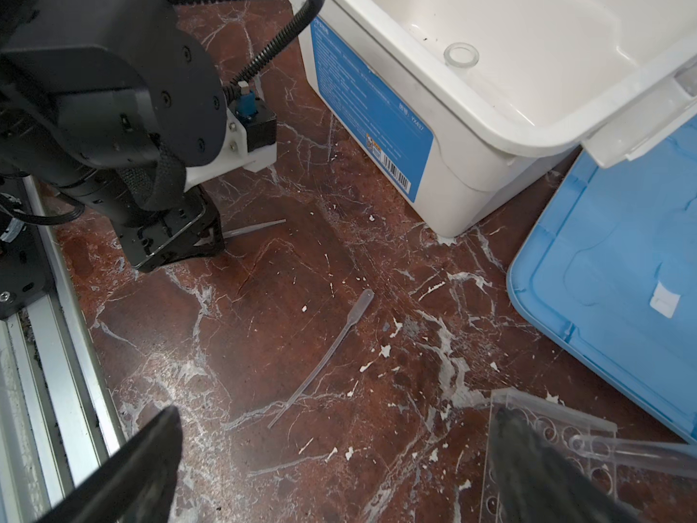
(1) Sweeping your eyes across from the right edge, would the white tub at (582, 21) be seen after or before the midpoint?
Solution: before
(2) Hand placement for shoving the blue lid at (657, 274) toward the gripper: left or right side of it, from the camera's view?
Solution: right
